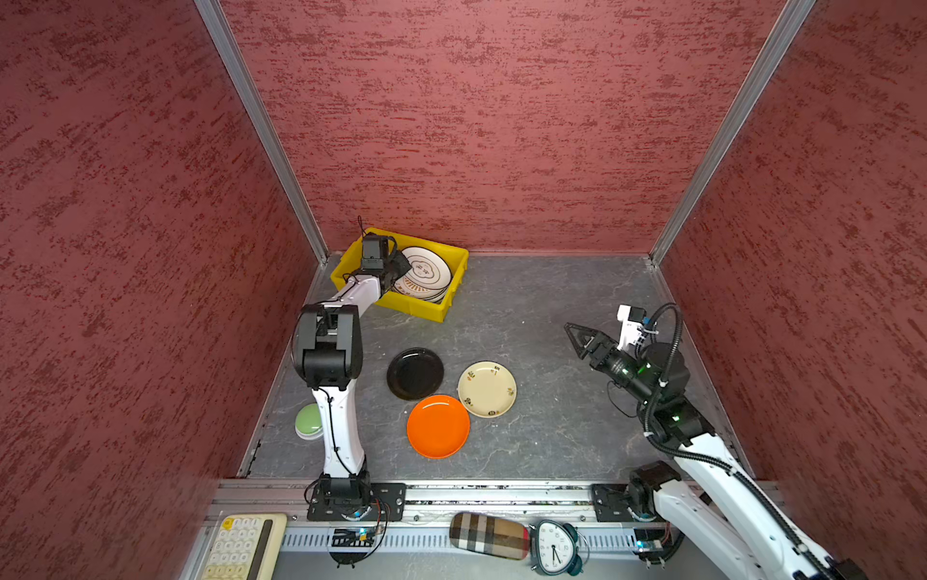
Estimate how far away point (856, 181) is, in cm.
62.7
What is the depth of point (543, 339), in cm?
102.5
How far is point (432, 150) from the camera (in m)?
0.974
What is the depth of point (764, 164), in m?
0.835
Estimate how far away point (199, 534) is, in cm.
71.8
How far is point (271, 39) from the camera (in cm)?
78.1
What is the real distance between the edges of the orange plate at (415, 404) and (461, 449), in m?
0.156
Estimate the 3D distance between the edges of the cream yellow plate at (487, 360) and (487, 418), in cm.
15.3
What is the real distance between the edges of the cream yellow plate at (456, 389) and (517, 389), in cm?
15.8
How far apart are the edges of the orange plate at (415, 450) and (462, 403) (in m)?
0.152
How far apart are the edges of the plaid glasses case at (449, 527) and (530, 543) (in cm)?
16.3
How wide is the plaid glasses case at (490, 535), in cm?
6.0
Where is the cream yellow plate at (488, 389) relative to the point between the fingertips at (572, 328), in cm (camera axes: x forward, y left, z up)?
16.4, 17.4, -17.9
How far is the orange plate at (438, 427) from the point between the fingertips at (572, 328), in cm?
40.1
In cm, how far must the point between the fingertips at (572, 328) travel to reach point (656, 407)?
22.5
